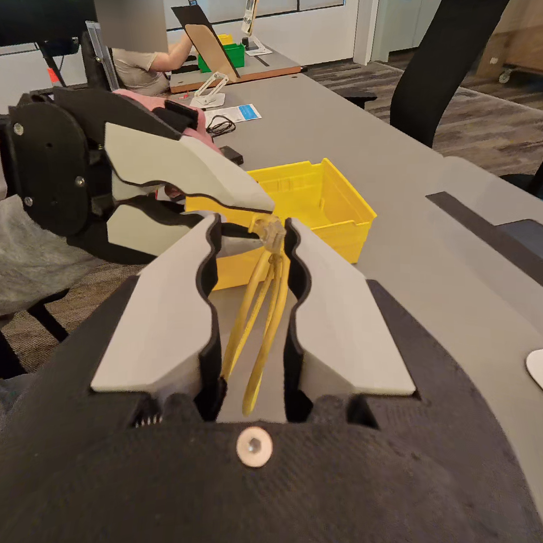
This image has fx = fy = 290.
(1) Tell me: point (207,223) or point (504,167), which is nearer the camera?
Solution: point (207,223)
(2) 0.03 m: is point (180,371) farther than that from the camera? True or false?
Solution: true
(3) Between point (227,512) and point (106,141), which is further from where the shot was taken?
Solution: point (106,141)
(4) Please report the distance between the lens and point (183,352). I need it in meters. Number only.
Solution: 0.070
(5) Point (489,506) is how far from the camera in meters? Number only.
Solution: 0.052
